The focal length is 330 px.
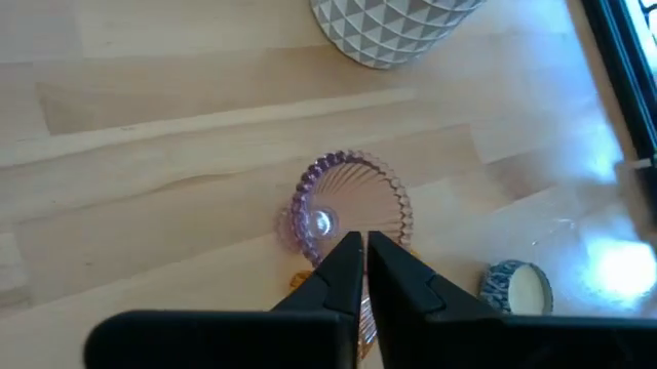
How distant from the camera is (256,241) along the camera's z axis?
23.7 centimetres

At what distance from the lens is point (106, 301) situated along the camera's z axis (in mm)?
195

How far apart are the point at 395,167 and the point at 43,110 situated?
0.831ft

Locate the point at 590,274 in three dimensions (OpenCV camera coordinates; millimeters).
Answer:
(302, 101, 383)

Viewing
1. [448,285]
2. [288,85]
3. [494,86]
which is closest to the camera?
[448,285]

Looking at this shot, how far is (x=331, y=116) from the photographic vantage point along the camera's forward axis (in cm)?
28.0

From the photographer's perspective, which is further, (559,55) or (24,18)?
(559,55)

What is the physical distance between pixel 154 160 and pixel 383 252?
0.19m

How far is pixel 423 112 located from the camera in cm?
32.3

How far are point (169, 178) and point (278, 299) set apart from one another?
0.11m

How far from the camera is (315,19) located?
290mm

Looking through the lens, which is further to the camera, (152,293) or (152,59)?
(152,59)

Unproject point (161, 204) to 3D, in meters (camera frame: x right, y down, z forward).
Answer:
(-0.111, 0.011, 0.216)

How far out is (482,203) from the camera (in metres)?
0.33

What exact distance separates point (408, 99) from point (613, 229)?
13.06 inches

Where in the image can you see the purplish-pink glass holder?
(349,210)

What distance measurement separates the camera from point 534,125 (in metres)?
0.39

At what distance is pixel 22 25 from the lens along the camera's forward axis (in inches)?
7.94
